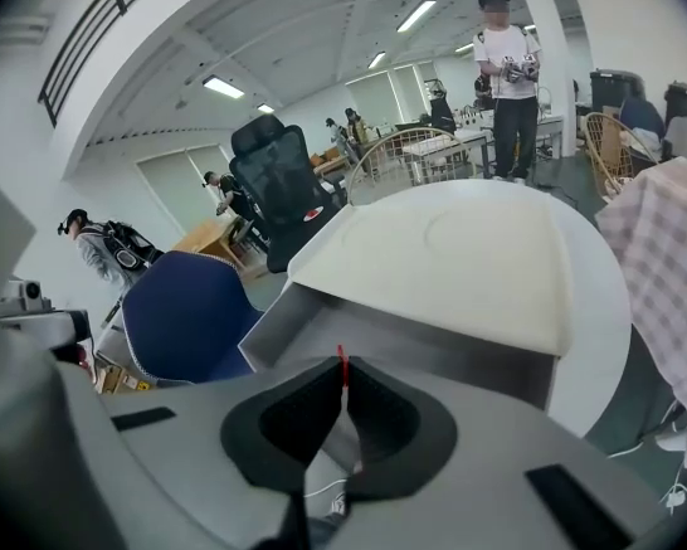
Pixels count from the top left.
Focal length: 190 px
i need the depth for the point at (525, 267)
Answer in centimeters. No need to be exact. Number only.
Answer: 9
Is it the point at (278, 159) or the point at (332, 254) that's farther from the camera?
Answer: point at (278, 159)
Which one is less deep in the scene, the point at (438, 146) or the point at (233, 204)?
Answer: point at (438, 146)
